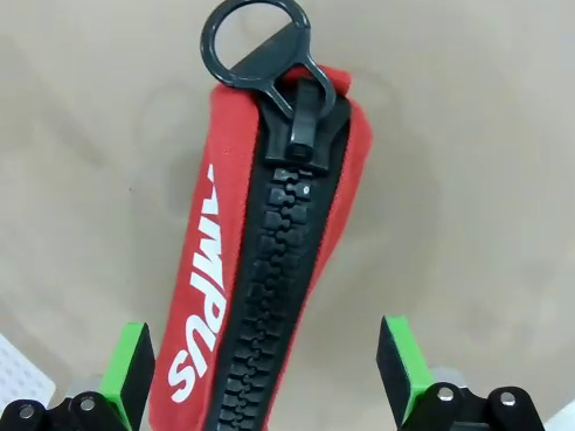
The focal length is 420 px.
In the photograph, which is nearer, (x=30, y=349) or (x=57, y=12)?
(x=57, y=12)

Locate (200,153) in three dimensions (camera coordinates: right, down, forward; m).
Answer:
(-0.047, -0.034, 0.226)

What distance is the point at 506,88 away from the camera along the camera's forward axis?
0.700 feet

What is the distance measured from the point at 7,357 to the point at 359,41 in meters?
0.32

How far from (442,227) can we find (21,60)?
0.27 metres

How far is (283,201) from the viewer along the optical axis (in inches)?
5.42

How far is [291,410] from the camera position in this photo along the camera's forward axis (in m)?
0.28

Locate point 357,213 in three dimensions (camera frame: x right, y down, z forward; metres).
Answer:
(0.039, -0.001, 0.236)

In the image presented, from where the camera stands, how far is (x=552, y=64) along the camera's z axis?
0.682 feet

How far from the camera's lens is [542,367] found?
0.28 metres

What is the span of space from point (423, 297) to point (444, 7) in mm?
171

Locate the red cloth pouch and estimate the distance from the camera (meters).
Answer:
(344, 189), 0.149 meters

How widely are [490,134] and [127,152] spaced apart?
0.675ft

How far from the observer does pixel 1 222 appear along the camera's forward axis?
0.779 feet

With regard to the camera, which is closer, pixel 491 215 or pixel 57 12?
pixel 57 12

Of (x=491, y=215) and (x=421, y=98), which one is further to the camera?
(x=491, y=215)

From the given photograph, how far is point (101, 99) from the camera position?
21.5 centimetres

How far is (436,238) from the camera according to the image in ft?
0.79
